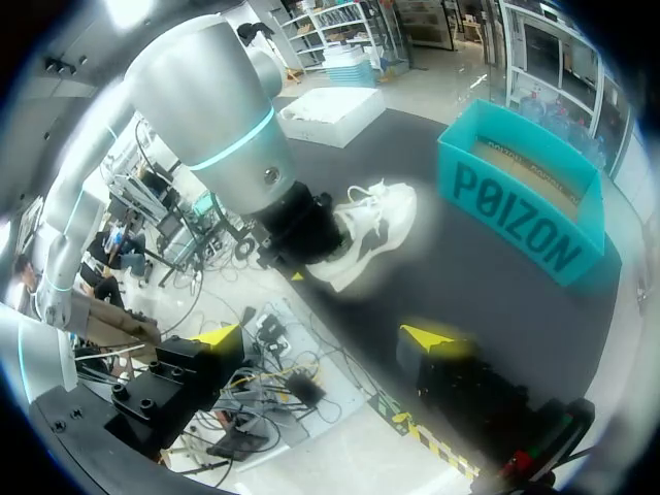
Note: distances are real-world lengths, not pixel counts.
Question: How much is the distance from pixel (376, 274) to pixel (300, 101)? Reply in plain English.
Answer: My estimate is 80.9 cm.

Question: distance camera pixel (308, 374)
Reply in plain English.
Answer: The depth is 97.4 cm.

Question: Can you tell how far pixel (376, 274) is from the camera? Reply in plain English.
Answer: Estimated at 43.2 cm.

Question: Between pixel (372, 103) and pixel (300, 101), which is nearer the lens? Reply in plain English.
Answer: Pixel (372, 103) is nearer the lens.

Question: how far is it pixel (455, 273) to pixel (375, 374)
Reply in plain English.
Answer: My estimate is 24.6 cm.

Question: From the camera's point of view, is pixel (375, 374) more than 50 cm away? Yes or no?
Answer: No.

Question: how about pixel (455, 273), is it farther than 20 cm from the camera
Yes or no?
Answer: Yes.

